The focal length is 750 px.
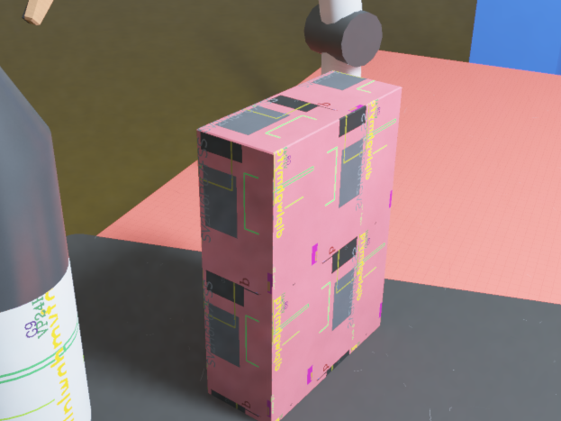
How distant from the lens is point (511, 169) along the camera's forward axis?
91.6cm

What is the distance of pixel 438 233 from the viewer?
2.553 ft

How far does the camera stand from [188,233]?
0.771 metres

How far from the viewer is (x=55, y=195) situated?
0.400m

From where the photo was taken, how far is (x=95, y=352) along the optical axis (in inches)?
23.73

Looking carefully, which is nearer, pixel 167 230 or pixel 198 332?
pixel 198 332

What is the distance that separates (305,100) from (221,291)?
0.140m

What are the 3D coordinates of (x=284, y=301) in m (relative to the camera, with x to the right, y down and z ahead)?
(0.002, 0.059, 0.491)

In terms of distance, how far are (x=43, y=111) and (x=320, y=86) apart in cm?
242.8

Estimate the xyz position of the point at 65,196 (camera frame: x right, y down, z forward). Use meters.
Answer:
(-0.620, -0.041, 2.185)

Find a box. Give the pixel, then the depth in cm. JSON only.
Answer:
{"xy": [294, 236], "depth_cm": 47.8}

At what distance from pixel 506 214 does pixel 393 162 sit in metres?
0.304

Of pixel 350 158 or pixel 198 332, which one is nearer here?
pixel 350 158

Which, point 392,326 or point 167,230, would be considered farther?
point 167,230

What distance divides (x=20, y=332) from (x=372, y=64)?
3.220 feet

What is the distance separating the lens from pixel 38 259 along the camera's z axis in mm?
393

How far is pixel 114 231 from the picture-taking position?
77.4 cm

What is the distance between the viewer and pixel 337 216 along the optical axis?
1.693ft
